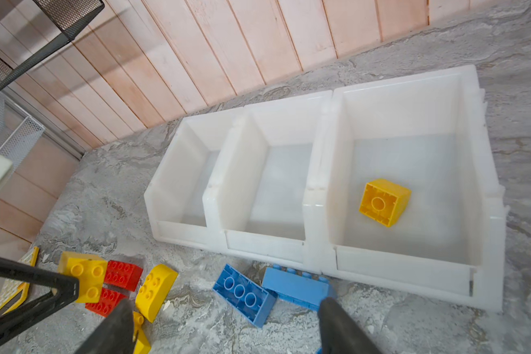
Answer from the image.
Input: After a horizontal flip of the image, would the yellow brick at x=86, y=266 sit on the left side of the blue lego at x=234, y=287?
Output: No
Input: If you stood in front of the camera looking at it, would the yellow brick at x=86, y=266 be on your right?
Output: Yes
Input: A box must be placed so both the blue lego at x=234, y=287 and the yellow lego at x=385, y=197 are to its left in the image. Which one should it sit just beside, the blue lego at x=234, y=287 or the yellow lego at x=385, y=197?
Output: The yellow lego
Input: If you read the image row by row starting at the top edge, which of the blue lego at x=234, y=287 or the yellow lego at x=385, y=197 comes up first?
Output: The yellow lego
Input: Counting pixel rows from the top of the image, which of the yellow lego at x=385, y=197 or the yellow brick at x=86, y=266 has the higher row index?
Output: The yellow brick
